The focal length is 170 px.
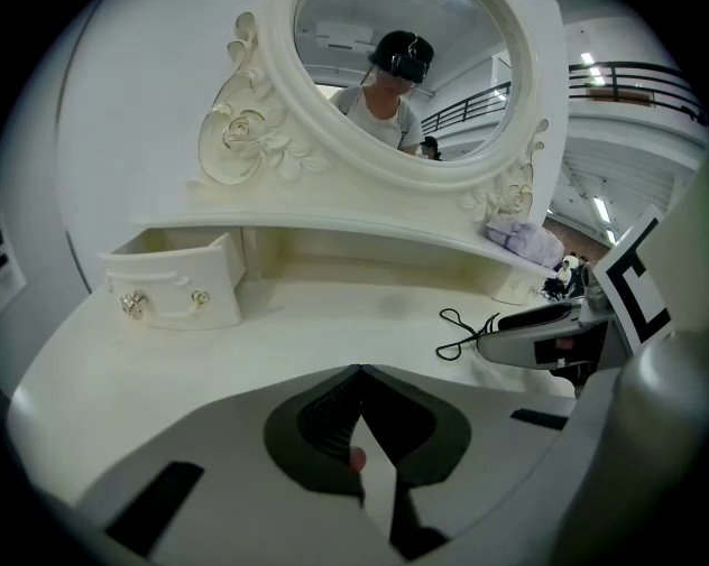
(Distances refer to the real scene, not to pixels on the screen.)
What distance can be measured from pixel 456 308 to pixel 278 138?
0.35 metres

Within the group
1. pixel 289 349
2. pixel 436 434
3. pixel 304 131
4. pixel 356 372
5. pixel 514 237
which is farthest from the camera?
pixel 514 237

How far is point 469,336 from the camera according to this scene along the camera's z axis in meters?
0.17

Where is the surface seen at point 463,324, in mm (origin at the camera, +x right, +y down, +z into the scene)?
(132, 51, 181)

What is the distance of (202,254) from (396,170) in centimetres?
25.6

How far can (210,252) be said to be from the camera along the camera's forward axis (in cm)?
9.8

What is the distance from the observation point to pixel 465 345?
0.16 m

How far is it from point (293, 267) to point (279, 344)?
13.5 centimetres

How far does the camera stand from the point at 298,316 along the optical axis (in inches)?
6.43

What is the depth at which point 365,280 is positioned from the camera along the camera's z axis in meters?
0.24

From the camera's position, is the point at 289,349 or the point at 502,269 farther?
the point at 502,269

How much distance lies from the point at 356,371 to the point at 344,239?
22.3 centimetres

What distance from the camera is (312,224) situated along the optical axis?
0.15 meters

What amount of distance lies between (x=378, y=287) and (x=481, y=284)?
0.22m

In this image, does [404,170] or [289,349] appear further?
[404,170]

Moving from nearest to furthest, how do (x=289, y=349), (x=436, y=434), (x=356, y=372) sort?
1. (x=436, y=434)
2. (x=356, y=372)
3. (x=289, y=349)

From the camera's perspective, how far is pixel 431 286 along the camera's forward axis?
10.32 inches

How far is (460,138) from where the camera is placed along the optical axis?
3.25 metres

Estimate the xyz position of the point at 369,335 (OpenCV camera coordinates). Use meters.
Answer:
(0.014, 0.051, 0.157)

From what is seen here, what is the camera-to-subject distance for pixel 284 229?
253mm

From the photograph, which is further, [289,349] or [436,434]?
[289,349]

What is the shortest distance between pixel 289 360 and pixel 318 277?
0.13m

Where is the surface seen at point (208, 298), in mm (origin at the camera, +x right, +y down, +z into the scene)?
(-115, 12, 110)
